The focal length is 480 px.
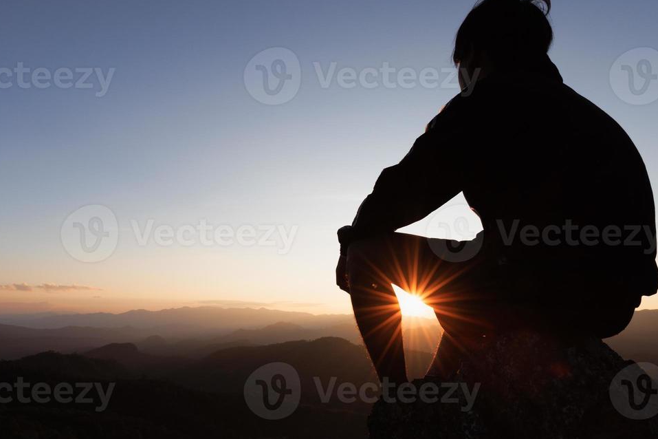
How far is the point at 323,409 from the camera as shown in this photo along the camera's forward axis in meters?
46.3

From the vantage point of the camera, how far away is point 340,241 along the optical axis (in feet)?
10.3

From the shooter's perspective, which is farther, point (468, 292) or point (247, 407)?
point (247, 407)

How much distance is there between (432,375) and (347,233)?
3.63 ft

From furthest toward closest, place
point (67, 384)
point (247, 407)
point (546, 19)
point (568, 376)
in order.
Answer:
point (247, 407) > point (67, 384) > point (546, 19) > point (568, 376)

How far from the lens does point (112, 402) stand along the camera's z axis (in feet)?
130

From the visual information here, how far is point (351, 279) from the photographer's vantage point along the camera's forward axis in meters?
2.95

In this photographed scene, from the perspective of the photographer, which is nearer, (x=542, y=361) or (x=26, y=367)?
(x=542, y=361)

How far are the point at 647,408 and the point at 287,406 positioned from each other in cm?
5039

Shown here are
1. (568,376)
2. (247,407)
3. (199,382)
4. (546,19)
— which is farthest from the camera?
(199,382)

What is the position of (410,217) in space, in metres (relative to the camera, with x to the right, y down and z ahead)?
(0.49, 0.00, 2.90)

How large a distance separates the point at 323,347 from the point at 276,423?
89.7 ft

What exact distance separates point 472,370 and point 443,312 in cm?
39

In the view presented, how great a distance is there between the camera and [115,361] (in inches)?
2855

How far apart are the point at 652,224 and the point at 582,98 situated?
0.85 meters

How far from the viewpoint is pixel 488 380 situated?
280 cm

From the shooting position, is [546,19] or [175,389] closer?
[546,19]

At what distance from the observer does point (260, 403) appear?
48.5 metres

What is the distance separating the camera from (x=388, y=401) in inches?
113

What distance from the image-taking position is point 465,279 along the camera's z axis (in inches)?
110

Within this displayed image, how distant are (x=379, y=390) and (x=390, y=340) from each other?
353mm

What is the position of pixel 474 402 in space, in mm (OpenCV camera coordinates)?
(870, 1100, 2796)

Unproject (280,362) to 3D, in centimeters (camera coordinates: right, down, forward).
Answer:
(-718, 2113, 6875)
